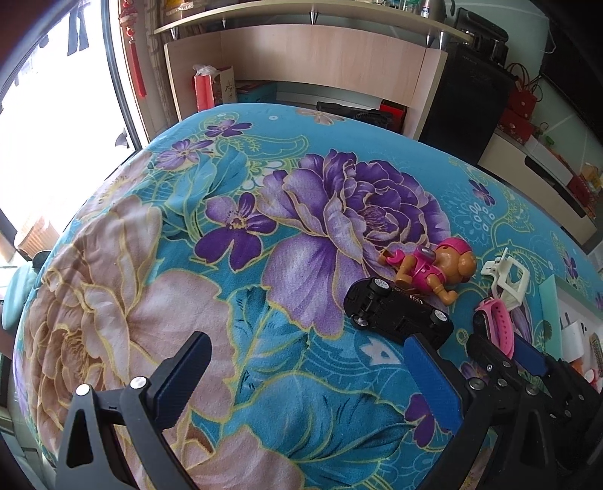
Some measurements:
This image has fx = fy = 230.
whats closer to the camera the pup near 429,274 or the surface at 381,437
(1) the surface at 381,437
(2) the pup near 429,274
(1)
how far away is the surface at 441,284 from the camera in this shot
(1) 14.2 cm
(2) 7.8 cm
(1)
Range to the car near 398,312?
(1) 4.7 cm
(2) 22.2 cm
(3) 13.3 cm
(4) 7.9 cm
(3)
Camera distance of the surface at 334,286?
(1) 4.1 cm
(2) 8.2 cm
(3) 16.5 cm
(3)
